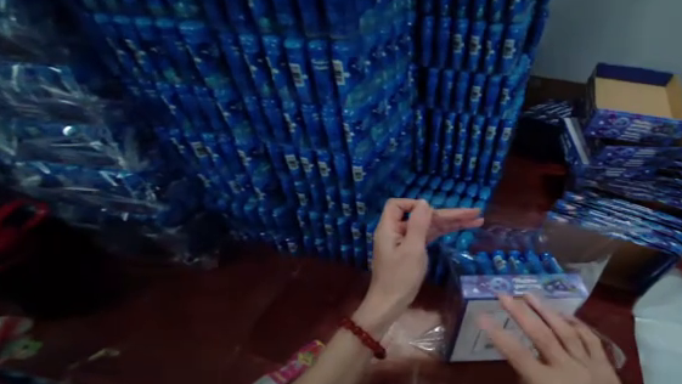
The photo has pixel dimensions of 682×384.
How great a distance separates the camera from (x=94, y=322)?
1.902ft

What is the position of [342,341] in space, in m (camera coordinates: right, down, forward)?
(0.003, 0.152, 0.311)

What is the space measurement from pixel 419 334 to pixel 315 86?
1.397 feet

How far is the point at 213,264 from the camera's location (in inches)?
24.07

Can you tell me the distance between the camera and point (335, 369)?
1.002 feet

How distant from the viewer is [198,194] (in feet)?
1.87

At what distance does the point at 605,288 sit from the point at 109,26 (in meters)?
0.71

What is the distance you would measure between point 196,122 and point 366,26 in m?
0.21

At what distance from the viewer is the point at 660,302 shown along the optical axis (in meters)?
0.45

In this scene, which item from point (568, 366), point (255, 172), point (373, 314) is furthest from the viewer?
point (255, 172)

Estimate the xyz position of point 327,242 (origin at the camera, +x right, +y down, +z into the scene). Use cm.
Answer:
(-1.5, 9.4, 56.3)

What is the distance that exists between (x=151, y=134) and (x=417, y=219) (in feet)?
1.02

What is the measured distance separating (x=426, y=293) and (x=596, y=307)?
0.820 ft

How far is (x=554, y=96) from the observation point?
2.688 feet

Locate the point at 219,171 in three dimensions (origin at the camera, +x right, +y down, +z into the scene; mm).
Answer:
(-131, -32, 490)

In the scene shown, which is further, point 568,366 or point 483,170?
point 483,170

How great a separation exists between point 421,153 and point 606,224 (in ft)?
0.97

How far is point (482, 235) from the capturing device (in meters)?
0.44

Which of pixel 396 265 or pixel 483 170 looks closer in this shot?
pixel 396 265

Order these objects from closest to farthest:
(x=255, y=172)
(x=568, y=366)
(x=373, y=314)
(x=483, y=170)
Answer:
(x=568, y=366) < (x=373, y=314) < (x=255, y=172) < (x=483, y=170)

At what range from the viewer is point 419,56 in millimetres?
439

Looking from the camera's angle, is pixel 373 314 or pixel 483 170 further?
pixel 483 170

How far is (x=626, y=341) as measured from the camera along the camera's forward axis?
429 mm
